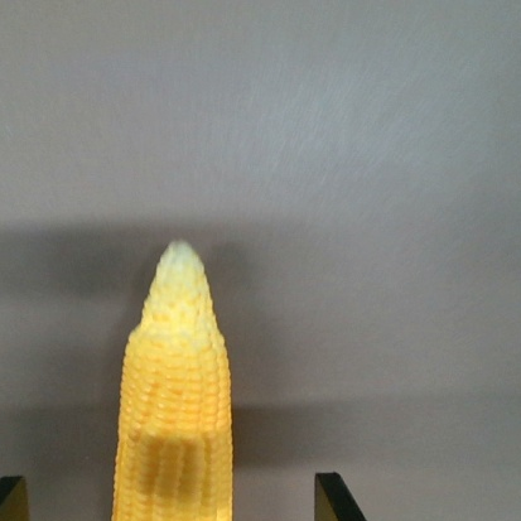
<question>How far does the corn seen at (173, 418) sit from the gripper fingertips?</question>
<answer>0.9 inches</answer>
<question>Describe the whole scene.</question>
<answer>A yellow ear of corn, possibly a toy, points upward from the bottom edge of the picture against a plain grey surface. Soft shadows fall across the surface around it. Two dark tips, probably the gripper's fingers, show at the bottom edge.</answer>
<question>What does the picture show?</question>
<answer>It shows a yellow corn cob in front of a plain grey surface, with the dark tips of what looks like a gripper at the bottom edge.</answer>
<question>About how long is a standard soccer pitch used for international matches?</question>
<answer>It is usually about 100 to 110 metres long.</answer>
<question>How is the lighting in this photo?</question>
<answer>The lighting is uneven, with a soft bright patch near the top and darker shadow bands lower down.</answer>
